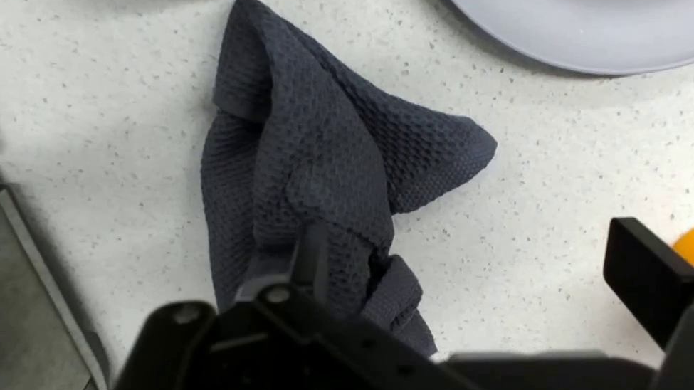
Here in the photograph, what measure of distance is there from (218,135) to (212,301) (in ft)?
0.427

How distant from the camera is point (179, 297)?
34.4 cm

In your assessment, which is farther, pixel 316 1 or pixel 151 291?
pixel 151 291

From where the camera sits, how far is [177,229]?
319mm

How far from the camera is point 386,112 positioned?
0.266 meters

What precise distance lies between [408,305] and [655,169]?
175 mm

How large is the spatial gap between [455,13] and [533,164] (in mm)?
103

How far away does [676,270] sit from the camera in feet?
0.403

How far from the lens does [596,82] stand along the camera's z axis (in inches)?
11.13

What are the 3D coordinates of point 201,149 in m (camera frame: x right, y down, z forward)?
(-0.081, -0.025, 0.294)

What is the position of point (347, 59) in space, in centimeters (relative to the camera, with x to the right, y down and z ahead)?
(0.0, -7.2, 27.2)

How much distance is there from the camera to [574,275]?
34.8 cm

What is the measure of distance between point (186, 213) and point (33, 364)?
0.108 meters

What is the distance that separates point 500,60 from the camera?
0.275 metres

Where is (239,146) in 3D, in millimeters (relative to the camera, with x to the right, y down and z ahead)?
(-56, -25, 272)

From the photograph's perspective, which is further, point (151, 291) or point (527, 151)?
point (151, 291)

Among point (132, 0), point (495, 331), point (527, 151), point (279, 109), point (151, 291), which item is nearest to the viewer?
point (279, 109)

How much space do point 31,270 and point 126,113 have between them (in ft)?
0.327

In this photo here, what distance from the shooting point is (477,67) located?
0.277 metres

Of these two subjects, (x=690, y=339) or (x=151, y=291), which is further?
(x=151, y=291)

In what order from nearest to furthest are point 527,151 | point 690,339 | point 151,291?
point 690,339, point 527,151, point 151,291

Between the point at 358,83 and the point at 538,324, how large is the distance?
0.739 ft

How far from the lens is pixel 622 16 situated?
10.25 inches
